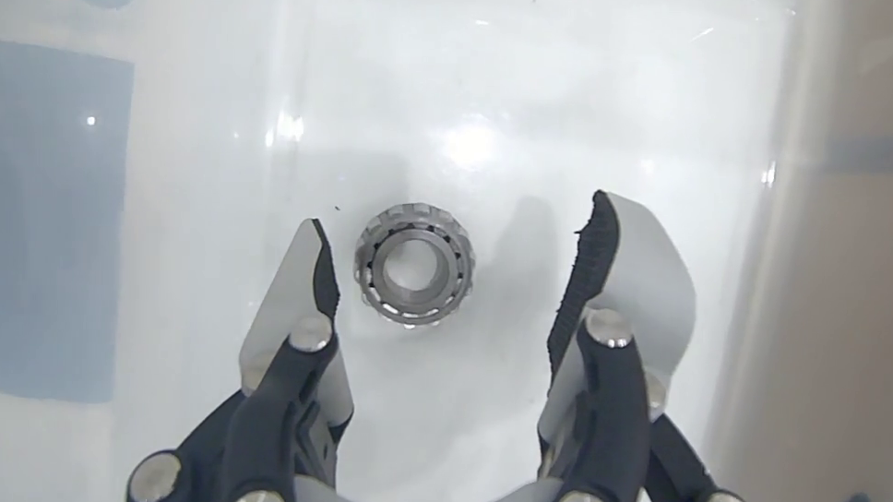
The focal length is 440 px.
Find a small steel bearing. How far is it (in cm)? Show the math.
Pixel: (412, 262)
Endpoints: (414, 203), (414, 325)
Size in the image = 325 − 203 = 122 px
Actual size ≈ 3.7 cm
Distance = focal length × actual size / size in the image = 440 × 3.7 / 122 = 13.3 cm
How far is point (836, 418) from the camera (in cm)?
11.7
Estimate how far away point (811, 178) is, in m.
0.137
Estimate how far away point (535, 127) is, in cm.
14.2
